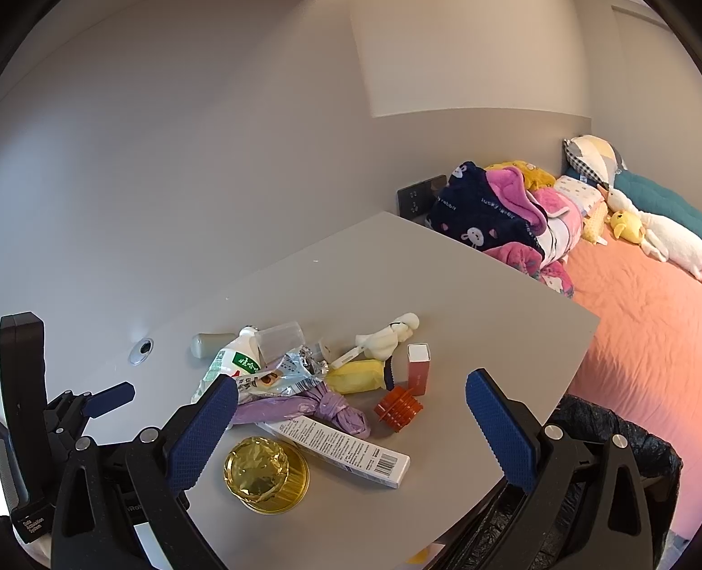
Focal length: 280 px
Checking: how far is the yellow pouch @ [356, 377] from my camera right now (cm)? Somewhere near 27.1 centimeters.
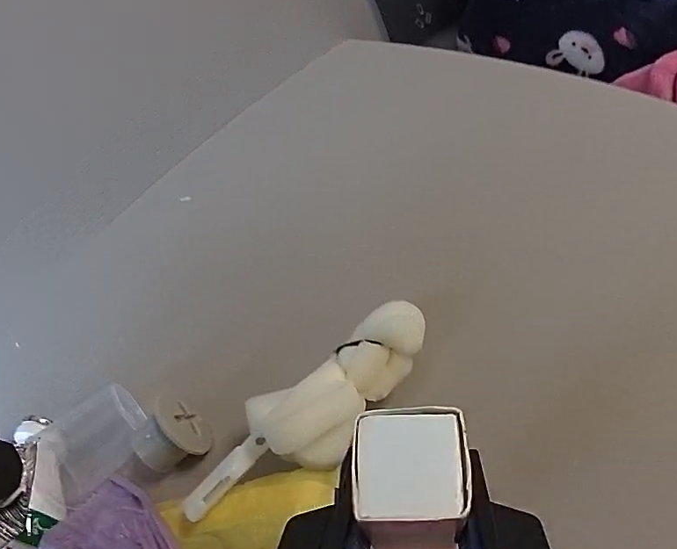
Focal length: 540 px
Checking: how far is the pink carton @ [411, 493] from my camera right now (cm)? Somewhere near 8.8 centimeters.
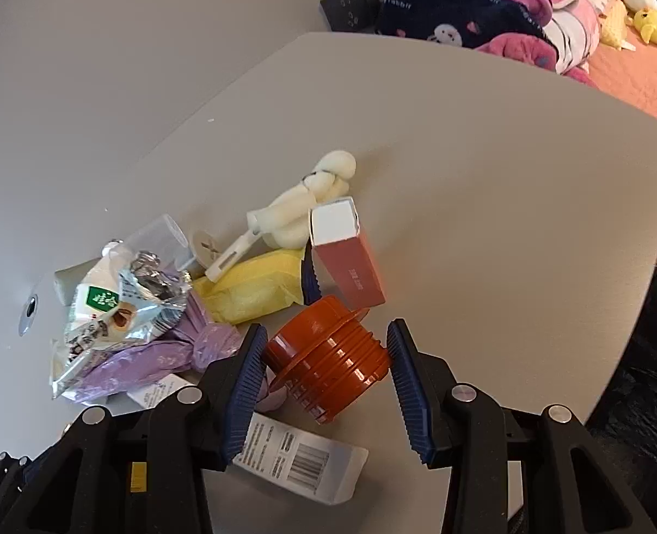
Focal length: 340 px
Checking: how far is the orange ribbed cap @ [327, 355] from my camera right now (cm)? Somewhere near 10.5 centimeters.
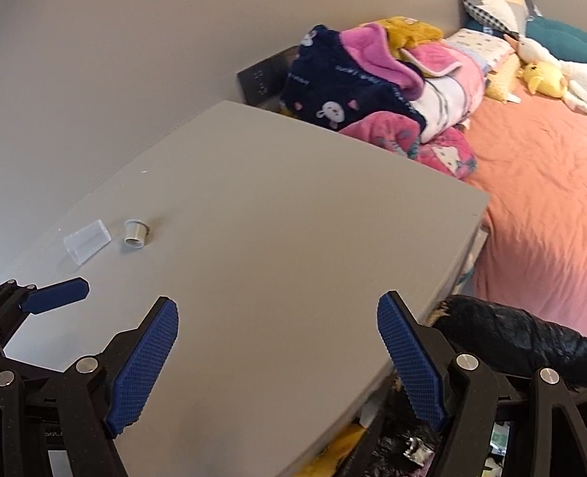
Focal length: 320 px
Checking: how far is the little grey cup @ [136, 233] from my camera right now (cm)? Somewhere near 33.7 centimeters.
